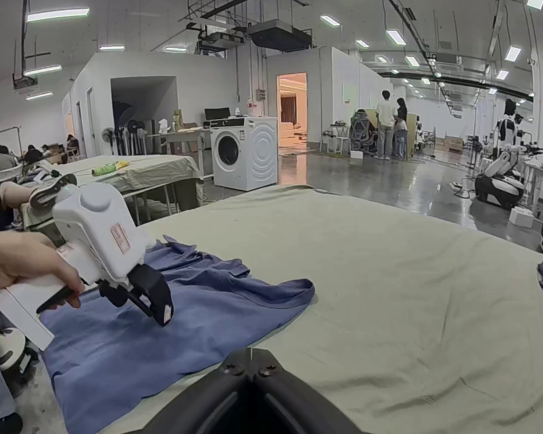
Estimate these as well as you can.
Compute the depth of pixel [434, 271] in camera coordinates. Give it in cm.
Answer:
54.1 centimetres
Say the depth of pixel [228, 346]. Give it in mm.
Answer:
327 millimetres
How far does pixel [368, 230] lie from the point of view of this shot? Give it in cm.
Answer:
76.6 centimetres
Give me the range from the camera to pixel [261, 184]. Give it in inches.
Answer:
120.4 inches
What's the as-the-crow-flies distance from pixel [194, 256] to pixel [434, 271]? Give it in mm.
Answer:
574 millimetres
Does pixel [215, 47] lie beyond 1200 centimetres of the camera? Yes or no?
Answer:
no
